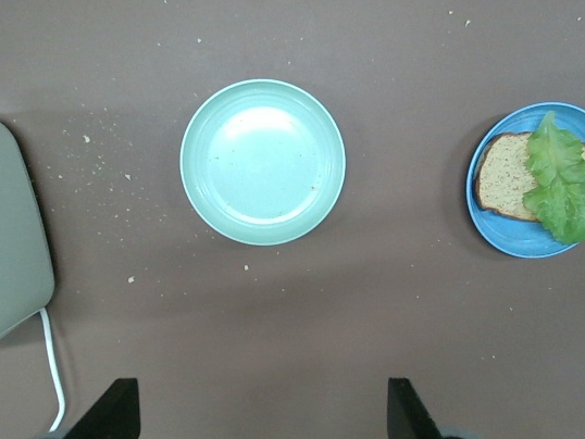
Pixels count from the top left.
need width of the blue plate at pixel (262, 160)
In m, please. Reply in plain English.
Answer: Somewhere near 0.198 m.
Give me the depth of the blue plate at pixel (262, 160). In m, please. Reply in plain English.
Answer: Roughly 0.523 m.
Estimate depth: the lettuce. In m, please. Reply in plain English.
Answer: Close to 0.526 m.
